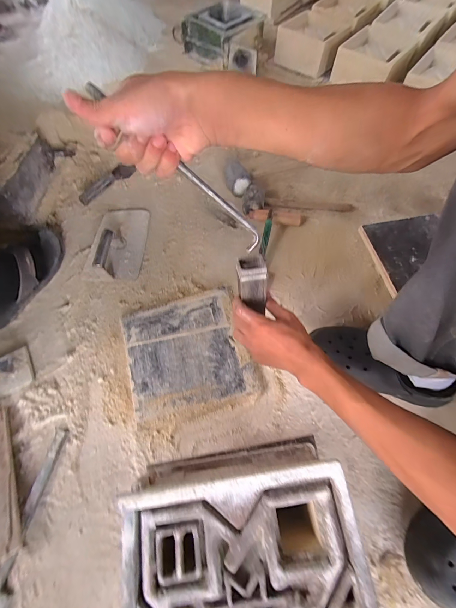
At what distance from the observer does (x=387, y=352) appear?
0.375 metres

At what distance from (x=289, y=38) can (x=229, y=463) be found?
135.7 centimetres

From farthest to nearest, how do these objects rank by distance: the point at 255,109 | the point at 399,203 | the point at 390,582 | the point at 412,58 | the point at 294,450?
the point at 412,58 > the point at 399,203 > the point at 390,582 > the point at 294,450 > the point at 255,109

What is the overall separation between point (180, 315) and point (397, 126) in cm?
47.6

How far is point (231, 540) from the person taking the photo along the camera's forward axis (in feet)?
0.805

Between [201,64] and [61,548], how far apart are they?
150.6cm

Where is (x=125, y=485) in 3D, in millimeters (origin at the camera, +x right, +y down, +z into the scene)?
(-190, 335, 473)

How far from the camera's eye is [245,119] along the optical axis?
0.247 m

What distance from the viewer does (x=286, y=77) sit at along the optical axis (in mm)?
1049

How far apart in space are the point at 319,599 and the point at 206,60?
1.441m

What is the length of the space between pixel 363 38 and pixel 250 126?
118.6 cm

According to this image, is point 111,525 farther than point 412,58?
No

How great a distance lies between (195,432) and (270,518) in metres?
0.275

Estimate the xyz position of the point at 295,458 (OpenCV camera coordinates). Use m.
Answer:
(0.091, 0.209, 0.346)

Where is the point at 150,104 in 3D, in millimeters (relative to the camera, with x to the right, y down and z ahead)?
(-67, -172, 221)

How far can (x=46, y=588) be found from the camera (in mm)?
416

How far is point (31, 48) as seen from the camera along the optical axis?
117.5cm

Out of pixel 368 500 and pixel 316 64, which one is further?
pixel 316 64

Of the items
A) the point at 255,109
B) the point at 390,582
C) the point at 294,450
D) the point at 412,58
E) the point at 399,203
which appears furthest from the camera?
the point at 412,58

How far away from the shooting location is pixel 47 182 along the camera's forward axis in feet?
2.456

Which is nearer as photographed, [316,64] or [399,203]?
[399,203]

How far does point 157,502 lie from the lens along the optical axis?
25.9 centimetres

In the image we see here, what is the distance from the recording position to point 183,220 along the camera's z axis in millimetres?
716
